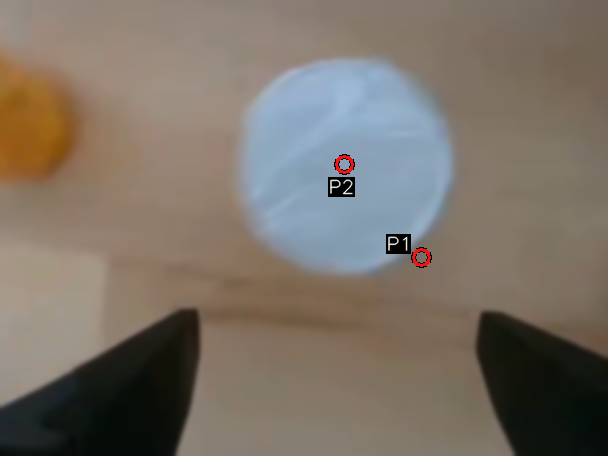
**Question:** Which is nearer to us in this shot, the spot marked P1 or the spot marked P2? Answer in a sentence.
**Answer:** Between the spot marked P1 and the spot marked P2, the lens is nearest to the spot marked P2.

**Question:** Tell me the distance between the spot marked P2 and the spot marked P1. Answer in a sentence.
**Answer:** The direct distance between the spot marked P2 and the spot marked P1 works out to 8.1 centimeters.

